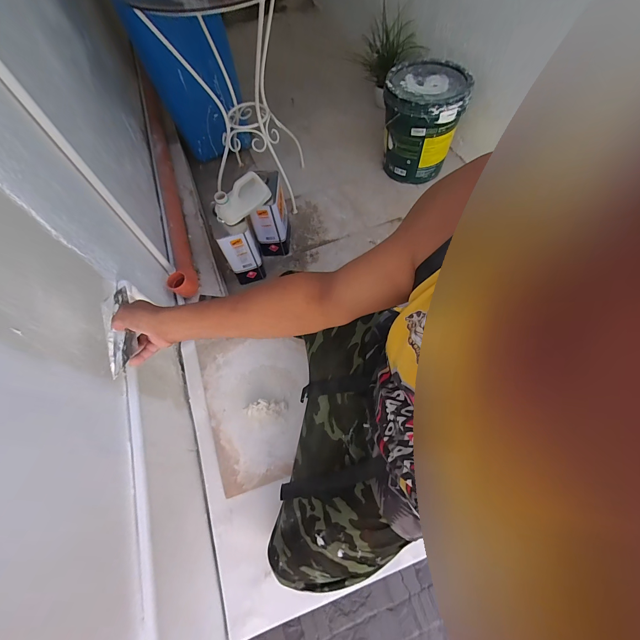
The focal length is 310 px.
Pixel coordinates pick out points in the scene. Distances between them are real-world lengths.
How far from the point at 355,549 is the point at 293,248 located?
97.2 cm

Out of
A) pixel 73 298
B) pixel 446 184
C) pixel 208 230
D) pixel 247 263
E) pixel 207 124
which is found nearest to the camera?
pixel 446 184

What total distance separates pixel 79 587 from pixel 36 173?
2.174 feet

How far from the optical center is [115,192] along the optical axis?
832 mm

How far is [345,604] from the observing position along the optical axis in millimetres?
648

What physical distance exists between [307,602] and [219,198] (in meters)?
1.031

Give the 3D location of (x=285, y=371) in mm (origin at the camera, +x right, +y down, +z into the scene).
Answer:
(-95, 144, 860)

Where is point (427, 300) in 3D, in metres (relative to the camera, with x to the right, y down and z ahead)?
(0.096, -0.017, 0.273)

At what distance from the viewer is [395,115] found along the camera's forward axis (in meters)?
1.086

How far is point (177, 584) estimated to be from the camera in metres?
0.672

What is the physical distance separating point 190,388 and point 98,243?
423 millimetres

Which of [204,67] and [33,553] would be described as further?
[204,67]

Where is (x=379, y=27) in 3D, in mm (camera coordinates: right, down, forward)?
(248, -1210, 1290)

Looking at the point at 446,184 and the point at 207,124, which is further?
the point at 207,124

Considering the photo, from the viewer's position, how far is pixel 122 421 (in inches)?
22.40

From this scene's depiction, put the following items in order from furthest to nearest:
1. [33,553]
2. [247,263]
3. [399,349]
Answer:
1. [247,263]
2. [33,553]
3. [399,349]

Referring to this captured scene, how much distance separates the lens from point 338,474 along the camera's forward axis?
0.599 metres

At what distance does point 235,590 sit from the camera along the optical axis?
2.193 ft

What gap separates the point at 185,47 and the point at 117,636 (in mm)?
1459

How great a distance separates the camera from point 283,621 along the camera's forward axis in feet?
2.100

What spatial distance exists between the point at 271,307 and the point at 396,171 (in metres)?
1.094

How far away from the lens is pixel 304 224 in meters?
1.232

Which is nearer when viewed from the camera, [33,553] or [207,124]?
[33,553]
